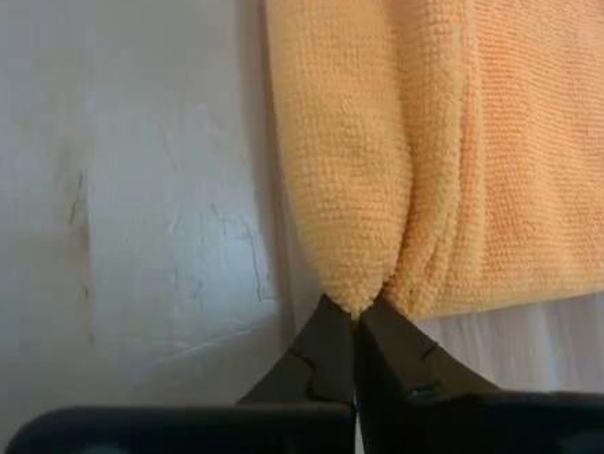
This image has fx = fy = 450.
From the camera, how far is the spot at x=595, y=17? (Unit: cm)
Somewhere near 15.8 cm.

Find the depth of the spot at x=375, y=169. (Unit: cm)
Roughly 10.2 cm.

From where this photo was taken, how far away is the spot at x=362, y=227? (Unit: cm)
I'd say 9.8 cm.

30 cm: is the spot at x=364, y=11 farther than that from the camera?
no

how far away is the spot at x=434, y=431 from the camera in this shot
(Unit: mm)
51 mm.

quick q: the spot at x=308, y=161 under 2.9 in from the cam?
no

